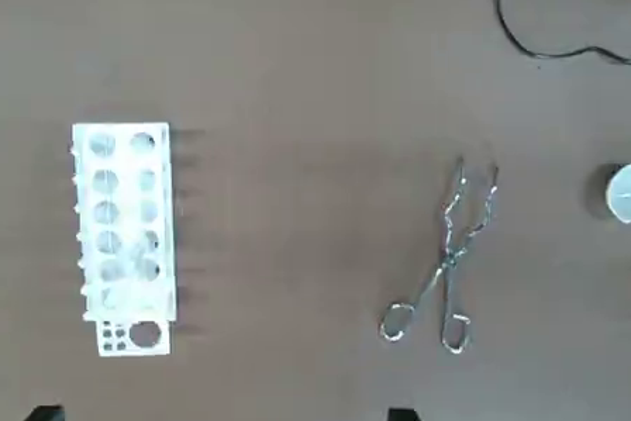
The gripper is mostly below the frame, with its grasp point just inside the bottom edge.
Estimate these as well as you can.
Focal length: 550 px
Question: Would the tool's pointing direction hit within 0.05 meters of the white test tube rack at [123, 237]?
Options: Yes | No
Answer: No

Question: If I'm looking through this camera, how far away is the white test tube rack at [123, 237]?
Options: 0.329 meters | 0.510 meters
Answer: 0.510 meters

